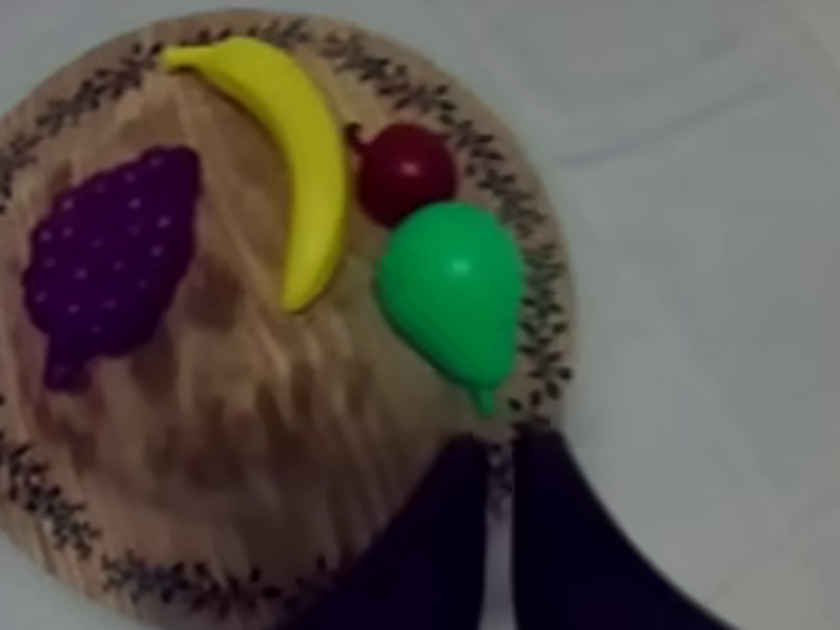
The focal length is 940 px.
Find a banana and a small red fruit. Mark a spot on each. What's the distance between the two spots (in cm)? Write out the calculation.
Banana: at (245, 66), depth ≈ 42.1 cm
Small red fruit: at (406, 162), depth ≈ 41.6 cm
Gap in the image plane ≈ 9.4 cm
Depth gap = 42.1 - 41.6 = 0.5 cm
Total distance = √(gap in the image plane² + depth gap²) = √(9.4² + 0.5²) = 9.4 cm
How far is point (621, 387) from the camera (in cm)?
44.7
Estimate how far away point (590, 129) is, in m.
0.49
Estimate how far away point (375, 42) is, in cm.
46.9
